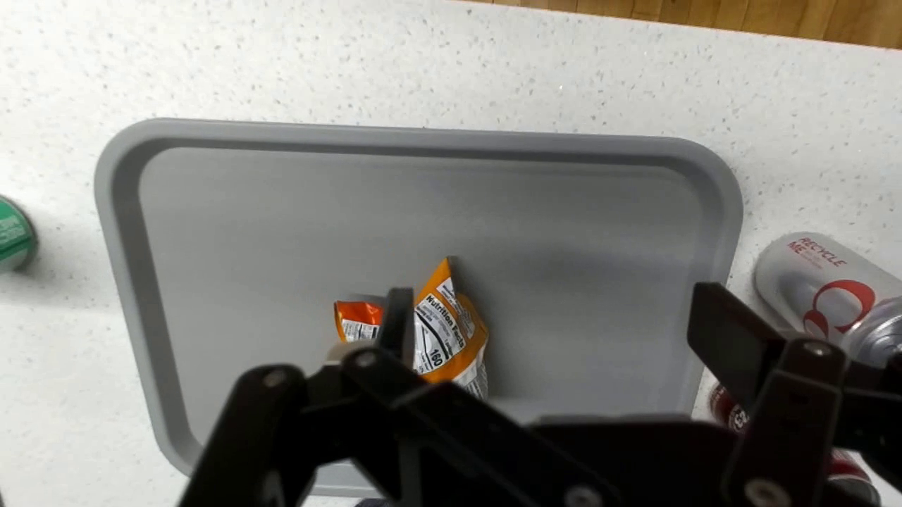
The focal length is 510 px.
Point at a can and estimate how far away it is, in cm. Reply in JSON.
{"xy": [17, 231], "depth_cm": 34.9}
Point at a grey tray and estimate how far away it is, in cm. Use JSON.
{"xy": [270, 219], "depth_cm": 35.0}
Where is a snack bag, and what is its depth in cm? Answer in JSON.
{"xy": [449, 326], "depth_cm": 32.4}
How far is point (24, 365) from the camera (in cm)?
40.6
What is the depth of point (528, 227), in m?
0.348
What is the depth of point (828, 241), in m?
0.337
